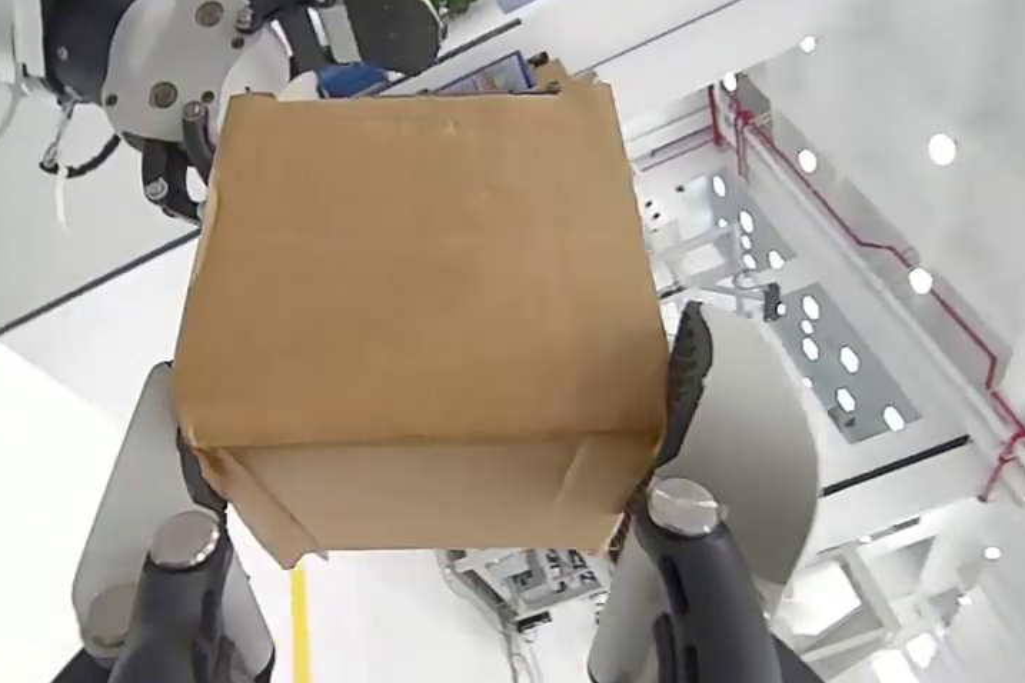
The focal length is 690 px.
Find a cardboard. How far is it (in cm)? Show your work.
Location: (422, 342)
Edge pixels: (180, 334), (659, 315)
Span in the image = sqrt((659 - 180)^2 + (334 - 315)^2) = 479 px
True span ≈ 7.2 cm
Distance = focal length * true span / span in the image = 690 * 7.2 / 479 = 10.4 cm
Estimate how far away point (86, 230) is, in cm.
102.7
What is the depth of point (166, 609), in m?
0.079
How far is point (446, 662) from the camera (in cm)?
343.6
